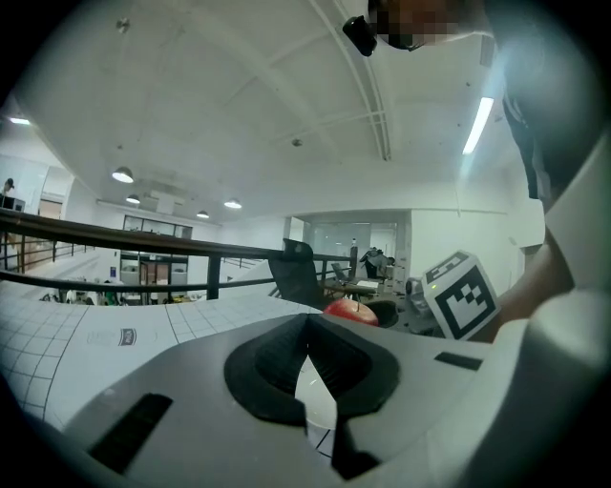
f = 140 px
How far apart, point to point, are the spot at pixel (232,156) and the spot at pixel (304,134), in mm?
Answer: Approx. 2087 millimetres.
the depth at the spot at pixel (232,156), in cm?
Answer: Approx. 331.9 centimetres.
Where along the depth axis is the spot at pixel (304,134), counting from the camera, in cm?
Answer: Approx. 256.8 centimetres.
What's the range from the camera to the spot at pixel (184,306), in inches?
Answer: Approx. 17.8 inches.
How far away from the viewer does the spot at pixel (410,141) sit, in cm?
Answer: Approx. 223.8 centimetres.
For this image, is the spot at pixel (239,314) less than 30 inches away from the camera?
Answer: Yes.
